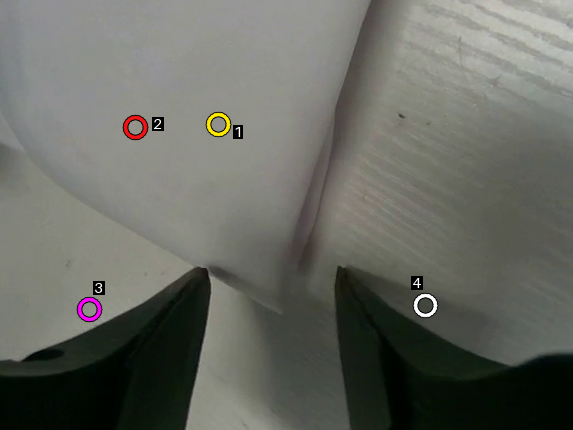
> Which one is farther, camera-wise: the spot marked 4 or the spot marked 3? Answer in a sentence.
Of the spot marked 4 and the spot marked 3, the more remote from the camera is the spot marked 3.
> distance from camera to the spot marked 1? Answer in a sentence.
The spot marked 1 is at a depth of 151 mm.
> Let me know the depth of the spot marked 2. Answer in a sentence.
The z-distance from the camera to the spot marked 2 is 170 mm.
